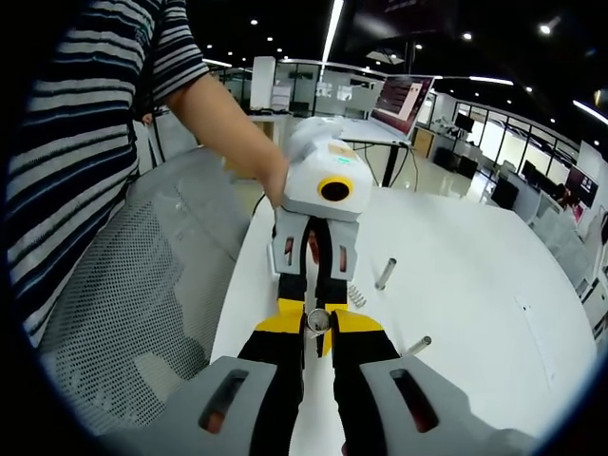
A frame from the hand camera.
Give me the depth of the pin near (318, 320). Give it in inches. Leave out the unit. 4.8
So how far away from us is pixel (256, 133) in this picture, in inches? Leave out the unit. 8.9
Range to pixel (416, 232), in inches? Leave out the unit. 16.4
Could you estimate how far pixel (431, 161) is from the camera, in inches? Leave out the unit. 165.4
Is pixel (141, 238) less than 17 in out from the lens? yes
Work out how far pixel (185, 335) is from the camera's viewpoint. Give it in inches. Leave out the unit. 7.6
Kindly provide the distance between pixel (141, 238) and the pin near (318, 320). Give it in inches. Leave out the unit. 8.9
